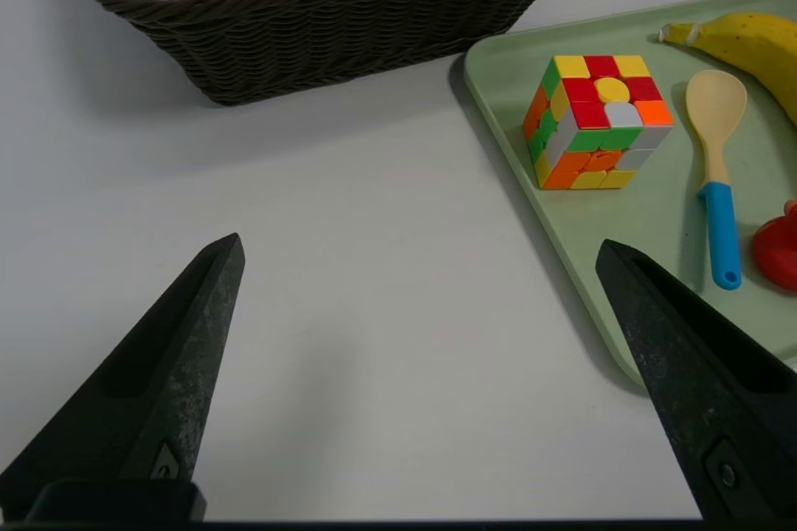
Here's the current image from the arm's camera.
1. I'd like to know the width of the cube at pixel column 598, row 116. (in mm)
Maybe 86 mm.
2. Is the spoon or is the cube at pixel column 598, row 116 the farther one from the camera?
Farther: the spoon
